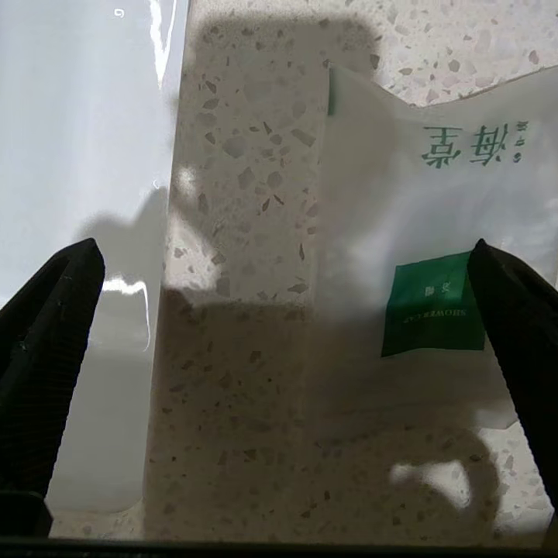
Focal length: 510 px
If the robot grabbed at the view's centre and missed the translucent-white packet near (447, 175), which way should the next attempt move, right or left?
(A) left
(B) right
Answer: (B) right
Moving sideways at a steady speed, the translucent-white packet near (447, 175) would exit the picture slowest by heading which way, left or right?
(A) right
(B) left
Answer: (B) left
